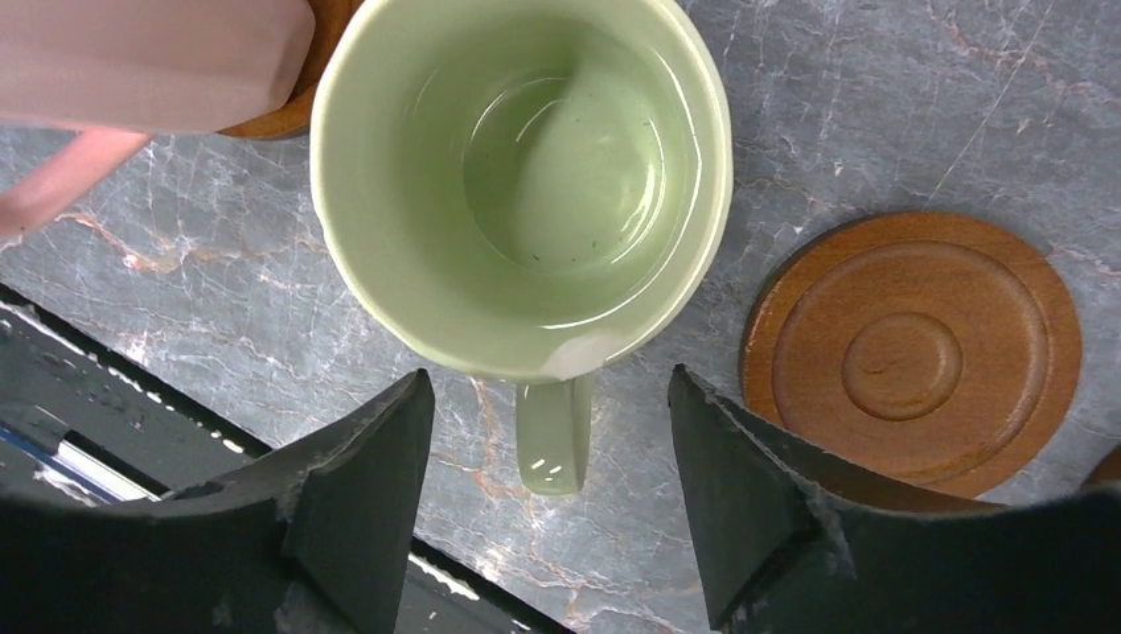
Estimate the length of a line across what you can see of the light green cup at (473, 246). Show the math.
Real span ≈ 8.2 cm
Edge pixels: (329, 246), (717, 246)
Span in pixels = 717 - 329 = 388 px
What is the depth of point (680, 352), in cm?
21.8
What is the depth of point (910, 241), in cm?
18.9
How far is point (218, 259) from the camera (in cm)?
23.5
